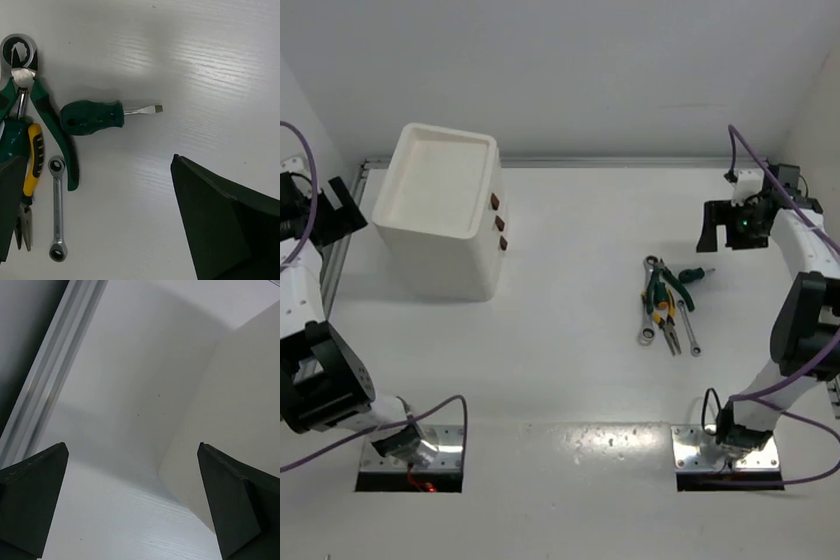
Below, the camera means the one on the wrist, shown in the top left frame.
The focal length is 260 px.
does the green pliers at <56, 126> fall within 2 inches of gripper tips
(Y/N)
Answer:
N
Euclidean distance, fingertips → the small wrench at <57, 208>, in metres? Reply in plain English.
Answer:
The Euclidean distance from the gripper fingertips to the small wrench at <57, 208> is 0.174 metres.
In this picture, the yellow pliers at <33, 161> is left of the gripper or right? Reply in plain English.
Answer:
The yellow pliers at <33, 161> lies to the gripper's left.
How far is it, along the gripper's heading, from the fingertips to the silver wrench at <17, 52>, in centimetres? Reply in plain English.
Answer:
The approach-axis offset between the TCP and the silver wrench at <17, 52> is 13.3 centimetres.
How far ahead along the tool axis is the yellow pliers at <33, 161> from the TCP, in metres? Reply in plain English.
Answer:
Ignoring sideways offset, the yellow pliers at <33, 161> is ahead of the fingertips along the gripper's axis by 0.070 metres.
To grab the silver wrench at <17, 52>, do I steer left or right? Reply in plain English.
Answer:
To grasp the silver wrench at <17, 52>, the jaws have to slide left.
